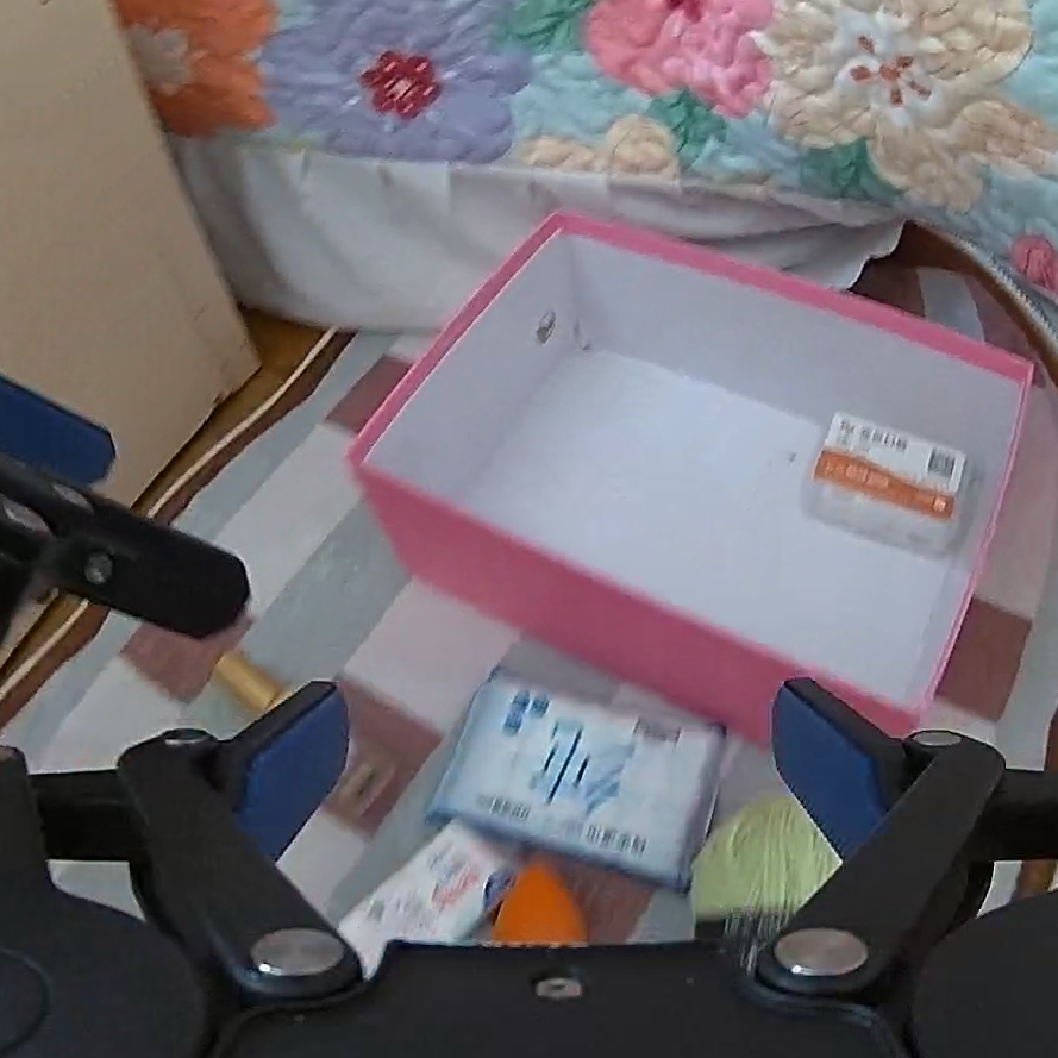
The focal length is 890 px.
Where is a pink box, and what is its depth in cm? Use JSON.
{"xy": [569, 595], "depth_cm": 38.5}
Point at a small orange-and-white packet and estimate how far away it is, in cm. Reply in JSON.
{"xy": [893, 484], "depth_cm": 44.9}
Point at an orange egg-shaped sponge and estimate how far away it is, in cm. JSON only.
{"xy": [539, 905], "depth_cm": 35.1}
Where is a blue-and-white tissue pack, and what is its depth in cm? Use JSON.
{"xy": [587, 774], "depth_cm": 39.7}
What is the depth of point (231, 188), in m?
0.55
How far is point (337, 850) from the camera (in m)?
0.40
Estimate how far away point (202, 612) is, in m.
0.17
